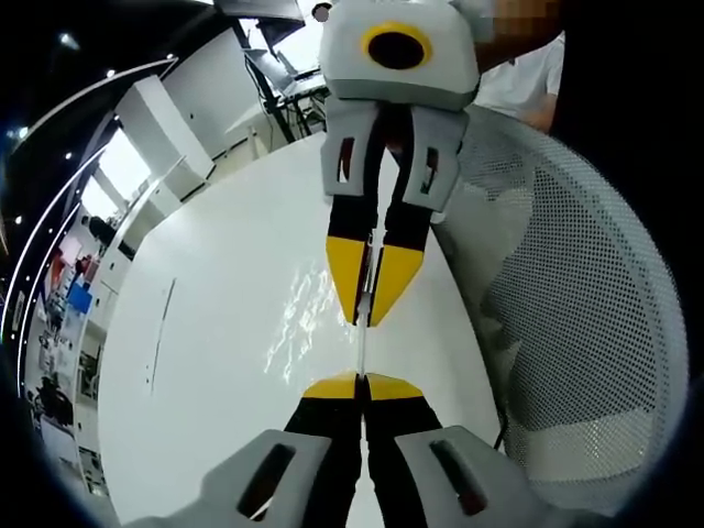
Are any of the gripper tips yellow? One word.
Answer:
Yes
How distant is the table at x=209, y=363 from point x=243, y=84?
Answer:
~4.521 meters
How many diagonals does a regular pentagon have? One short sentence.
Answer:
A regular pentagon has five diagonals.
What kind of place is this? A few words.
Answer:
An indoor office or lab
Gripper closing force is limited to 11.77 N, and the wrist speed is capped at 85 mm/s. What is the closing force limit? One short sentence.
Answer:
The gripper closing force is limited to 11.77 N.
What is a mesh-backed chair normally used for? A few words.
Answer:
Sitting on
